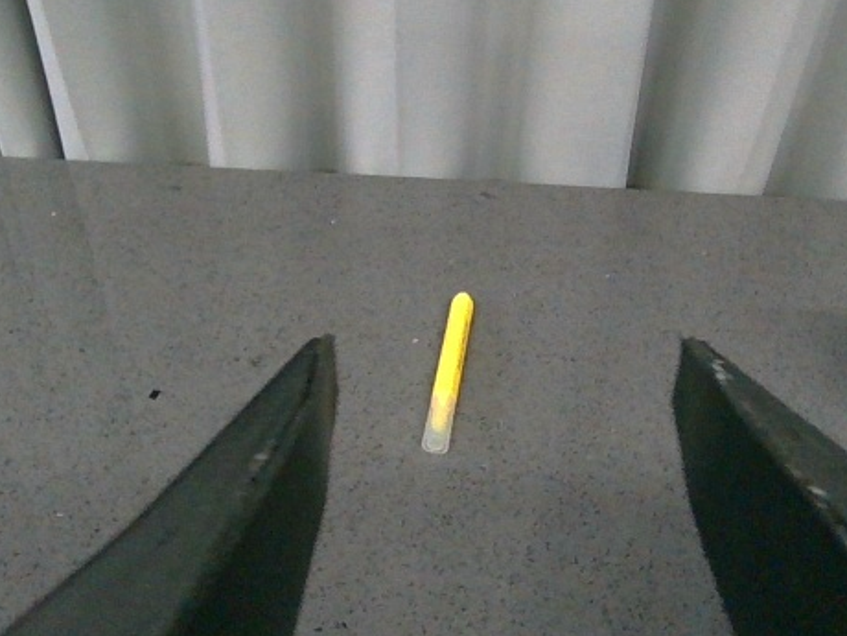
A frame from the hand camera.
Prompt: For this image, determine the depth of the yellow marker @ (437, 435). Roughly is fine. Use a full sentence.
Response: The distance between the lens and the yellow marker @ (437, 435) is 420 millimetres.

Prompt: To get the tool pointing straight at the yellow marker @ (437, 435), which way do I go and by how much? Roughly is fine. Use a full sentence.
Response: For the TCP to aim directly at the yellow marker @ (437, 435), the required in-plane correction is 5 millimetres to the left and 252 millimetres down.

